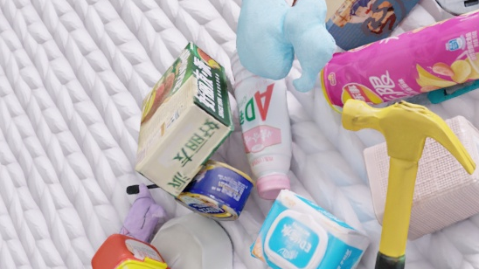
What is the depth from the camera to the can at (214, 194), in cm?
99.1
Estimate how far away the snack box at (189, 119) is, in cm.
101.3
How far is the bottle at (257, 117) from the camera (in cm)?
99.7
